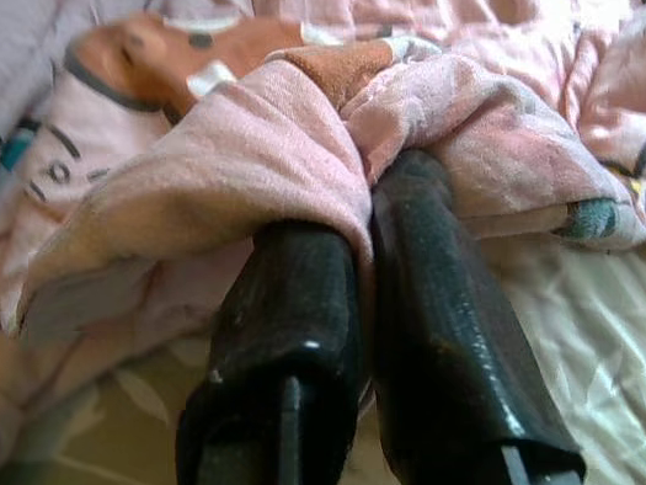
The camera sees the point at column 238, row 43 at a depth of 299 millimeters.
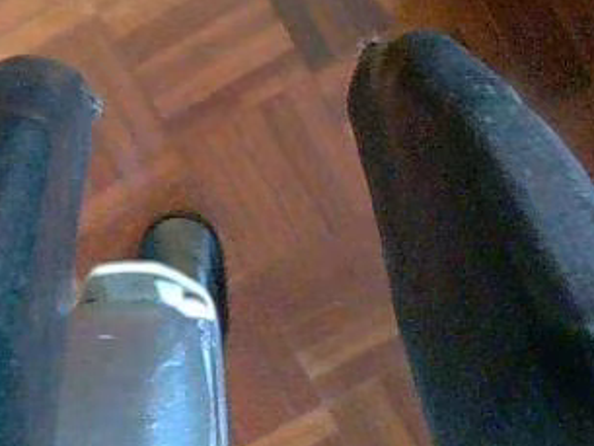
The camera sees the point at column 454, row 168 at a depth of 73 millimeters.
